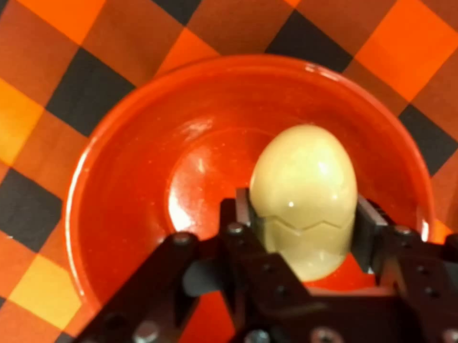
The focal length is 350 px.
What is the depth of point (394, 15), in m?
0.179
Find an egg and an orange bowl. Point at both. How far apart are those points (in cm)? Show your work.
Egg: pixel (302, 194), depth ≈ 13.9 cm
Orange bowl: pixel (182, 137), depth ≈ 19.4 cm
Difference across the image ≈ 6.2 cm
Depth difference = 19.4 − 13.9 = 5.5 cm
Straight-line distance = √(difference across the image² + depth difference²) = √(6.2² + 5.5²) = 8.3 cm
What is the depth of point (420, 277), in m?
0.095
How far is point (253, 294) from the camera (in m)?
0.092
